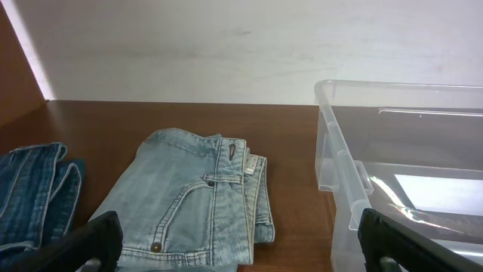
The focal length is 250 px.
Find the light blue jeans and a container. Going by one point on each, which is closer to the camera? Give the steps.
Light blue jeans: at (190, 204), depth ≈ 28.9 cm
Container: at (400, 155), depth ≈ 38.8 cm
Comparison: 28.9 < 38.8
Closer to the camera: light blue jeans
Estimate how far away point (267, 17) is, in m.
0.532
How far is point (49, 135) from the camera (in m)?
0.500
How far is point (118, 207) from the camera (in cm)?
27.4
